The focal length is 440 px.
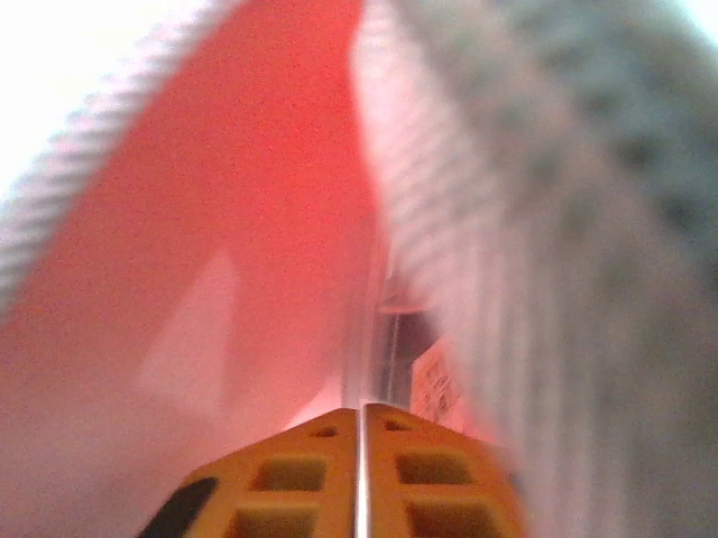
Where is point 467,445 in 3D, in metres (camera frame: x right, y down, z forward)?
(0.019, 0.030, 0.072)

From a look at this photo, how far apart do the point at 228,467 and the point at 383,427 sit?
27 millimetres

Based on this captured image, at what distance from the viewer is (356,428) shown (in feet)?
0.263

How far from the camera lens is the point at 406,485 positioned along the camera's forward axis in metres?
0.061

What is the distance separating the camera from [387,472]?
65mm

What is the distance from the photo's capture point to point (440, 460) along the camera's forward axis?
7.2 centimetres

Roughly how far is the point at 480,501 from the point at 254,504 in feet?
0.101

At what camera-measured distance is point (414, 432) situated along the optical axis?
78 mm

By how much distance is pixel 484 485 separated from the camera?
62 mm

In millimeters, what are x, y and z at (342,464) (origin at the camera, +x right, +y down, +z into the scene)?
(-2, 32, 70)

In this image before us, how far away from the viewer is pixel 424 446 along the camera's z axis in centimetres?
7.2

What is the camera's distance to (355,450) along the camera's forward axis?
2.93 inches

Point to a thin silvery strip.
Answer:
(387, 341)

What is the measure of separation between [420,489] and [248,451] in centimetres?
2.9
